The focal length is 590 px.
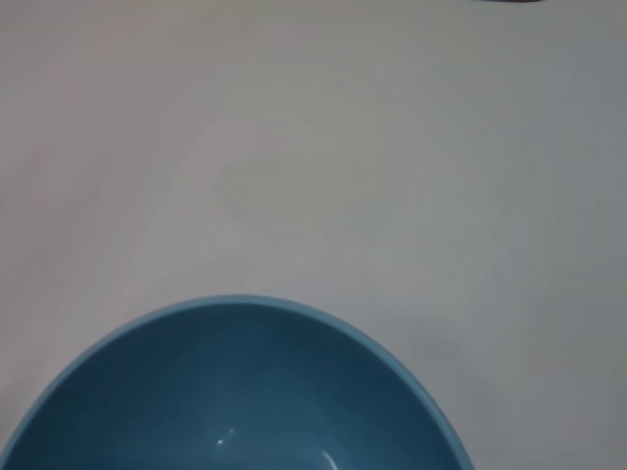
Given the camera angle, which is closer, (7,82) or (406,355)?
(406,355)

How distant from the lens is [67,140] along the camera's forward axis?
0.384 metres

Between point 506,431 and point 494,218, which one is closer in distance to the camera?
point 506,431

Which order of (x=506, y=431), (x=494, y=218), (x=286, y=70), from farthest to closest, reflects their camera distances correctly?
(x=286, y=70)
(x=494, y=218)
(x=506, y=431)

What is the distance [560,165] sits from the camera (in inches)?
12.87

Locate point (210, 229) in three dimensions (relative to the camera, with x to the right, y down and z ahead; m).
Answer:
(-0.061, -0.004, 0.328)

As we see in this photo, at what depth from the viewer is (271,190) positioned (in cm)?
34.0

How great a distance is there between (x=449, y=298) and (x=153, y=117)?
8.84 inches

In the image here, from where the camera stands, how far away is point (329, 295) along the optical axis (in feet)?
0.969

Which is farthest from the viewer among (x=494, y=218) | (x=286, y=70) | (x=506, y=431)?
(x=286, y=70)

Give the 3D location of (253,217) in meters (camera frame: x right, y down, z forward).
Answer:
(-0.037, -0.010, 0.330)

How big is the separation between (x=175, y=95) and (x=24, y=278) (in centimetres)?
15.2

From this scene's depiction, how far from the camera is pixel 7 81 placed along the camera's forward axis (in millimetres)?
427

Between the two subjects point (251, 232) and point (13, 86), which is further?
point (13, 86)

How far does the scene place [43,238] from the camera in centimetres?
34.0

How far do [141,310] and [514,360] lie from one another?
0.598 feet

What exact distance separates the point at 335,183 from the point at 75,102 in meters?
0.196

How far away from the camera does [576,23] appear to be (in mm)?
389

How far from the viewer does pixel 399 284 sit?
11.65 inches

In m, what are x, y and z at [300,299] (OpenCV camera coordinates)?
(-0.010, 0.032, 0.297)

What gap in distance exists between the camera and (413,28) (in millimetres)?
405

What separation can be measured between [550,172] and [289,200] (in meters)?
0.143

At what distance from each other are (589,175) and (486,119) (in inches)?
2.61
